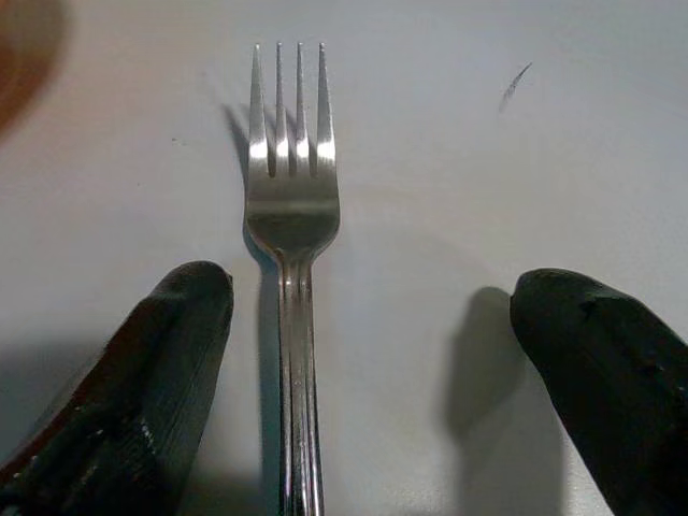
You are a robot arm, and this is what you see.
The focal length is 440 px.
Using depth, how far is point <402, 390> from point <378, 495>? 2.2 cm
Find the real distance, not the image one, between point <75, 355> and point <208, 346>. 4.1 cm
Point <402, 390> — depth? 9.8 cm
